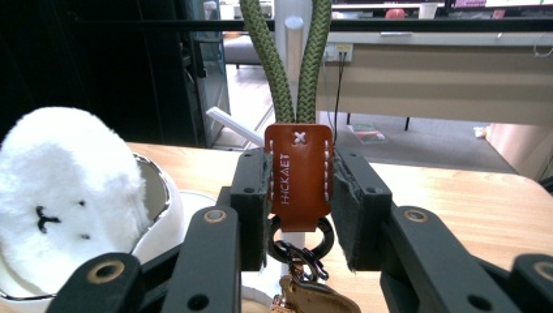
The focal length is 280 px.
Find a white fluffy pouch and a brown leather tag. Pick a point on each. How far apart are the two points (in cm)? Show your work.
White fluffy pouch: at (73, 214), depth ≈ 20.3 cm
Brown leather tag: at (298, 142), depth ≈ 9.5 cm
Offset in the image plane ≈ 16.0 cm
Depth offset = 20.3 − 9.5 = 10.8 cm
Distance = √(offset in the image plane² + depth offset²) = √(16.0² + 10.8²) = 19.3 cm
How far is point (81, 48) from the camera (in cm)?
122.5
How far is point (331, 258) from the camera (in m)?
0.279
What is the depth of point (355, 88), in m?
1.416
